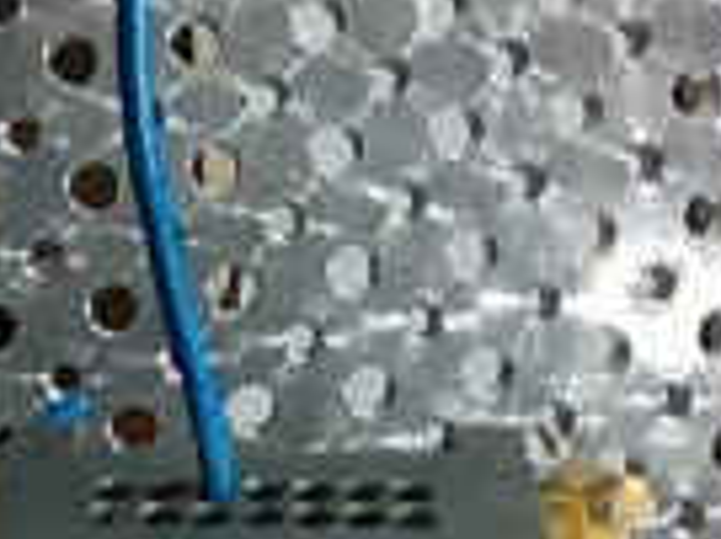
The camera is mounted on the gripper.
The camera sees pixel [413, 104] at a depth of 0.265 m.
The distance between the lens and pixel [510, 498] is 0.123 m.
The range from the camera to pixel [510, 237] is 0.268 m.
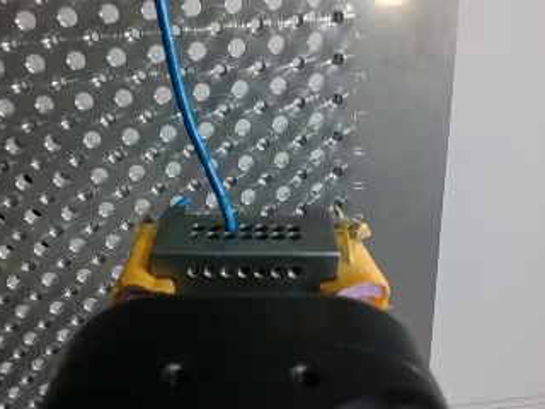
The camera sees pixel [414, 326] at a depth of 0.339 m.
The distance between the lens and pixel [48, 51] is 0.249 m.
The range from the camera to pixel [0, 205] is 0.275 m.
